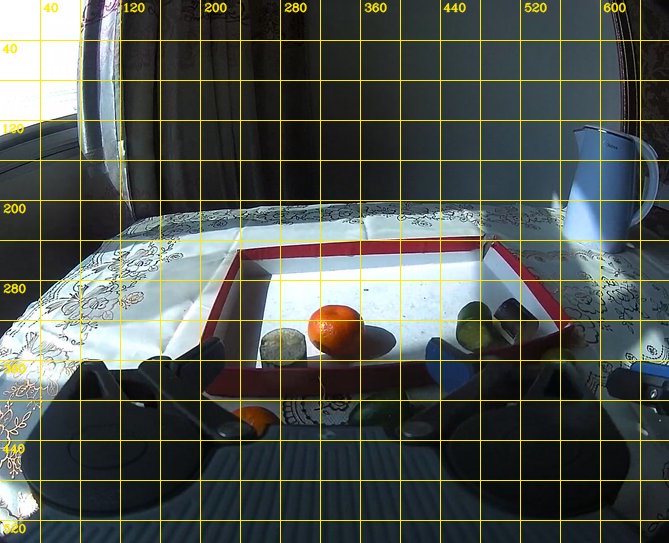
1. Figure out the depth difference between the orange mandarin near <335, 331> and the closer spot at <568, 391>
Along the optical axis, the orange mandarin near <335, 331> lies beyond the spot at <568, 391> by 16.5 centimeters.
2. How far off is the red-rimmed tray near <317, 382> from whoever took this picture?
The estimated depth of the red-rimmed tray near <317, 382> from the camera is 20.1 centimeters.
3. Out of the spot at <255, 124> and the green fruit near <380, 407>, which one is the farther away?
Between the spot at <255, 124> and the green fruit near <380, 407>, the object deeper in the scene is the spot at <255, 124>.
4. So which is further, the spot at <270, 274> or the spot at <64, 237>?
Checking the spot at <270, 274> against the spot at <64, 237>, the farther from the camera turns out to be the spot at <64, 237>.
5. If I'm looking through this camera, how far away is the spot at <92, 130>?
From the viewpoint of this photo, the spot at <92, 130> is 54.6 centimeters away.
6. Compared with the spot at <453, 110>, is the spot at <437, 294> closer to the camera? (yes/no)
Yes
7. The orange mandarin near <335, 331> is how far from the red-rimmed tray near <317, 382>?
Measured point to point, the red-rimmed tray near <317, 382> and the orange mandarin near <335, 331> are 4.5 centimeters apart.
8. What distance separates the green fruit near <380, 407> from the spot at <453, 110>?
The straight-line distance between the green fruit near <380, 407> and the spot at <453, 110> is 121.3 centimeters.
